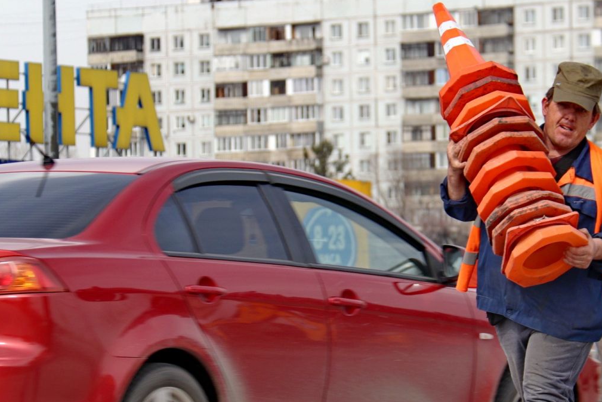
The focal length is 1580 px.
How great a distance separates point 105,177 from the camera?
6878 millimetres

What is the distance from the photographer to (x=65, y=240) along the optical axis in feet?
20.8

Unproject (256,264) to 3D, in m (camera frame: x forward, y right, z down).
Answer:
(7.04, -0.20, 0.28)

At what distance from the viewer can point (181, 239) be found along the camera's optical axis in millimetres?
6820

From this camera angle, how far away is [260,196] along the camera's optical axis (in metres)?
7.39

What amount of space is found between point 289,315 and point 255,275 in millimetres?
247

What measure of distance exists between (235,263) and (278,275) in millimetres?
240

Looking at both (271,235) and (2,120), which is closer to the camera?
(271,235)

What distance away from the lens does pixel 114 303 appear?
20.5ft

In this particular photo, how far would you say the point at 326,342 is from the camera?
23.7 feet

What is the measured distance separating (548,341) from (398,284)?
166cm

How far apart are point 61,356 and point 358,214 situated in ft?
7.85

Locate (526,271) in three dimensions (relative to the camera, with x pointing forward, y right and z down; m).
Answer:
(6.07, 0.87, 0.27)

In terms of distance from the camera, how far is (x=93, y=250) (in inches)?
248

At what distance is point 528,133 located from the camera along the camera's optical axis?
6115 millimetres

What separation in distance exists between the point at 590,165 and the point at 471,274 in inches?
27.3

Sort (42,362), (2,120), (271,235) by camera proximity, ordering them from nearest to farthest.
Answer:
(42,362)
(271,235)
(2,120)

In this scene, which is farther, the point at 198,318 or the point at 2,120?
the point at 2,120

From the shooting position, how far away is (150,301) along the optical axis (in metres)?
6.40

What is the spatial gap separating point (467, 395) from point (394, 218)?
0.99m

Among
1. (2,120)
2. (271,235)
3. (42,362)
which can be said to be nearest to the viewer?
(42,362)

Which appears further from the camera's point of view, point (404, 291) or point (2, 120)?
point (2, 120)

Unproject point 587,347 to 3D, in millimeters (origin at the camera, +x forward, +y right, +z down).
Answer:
(6227, 1138, 583)
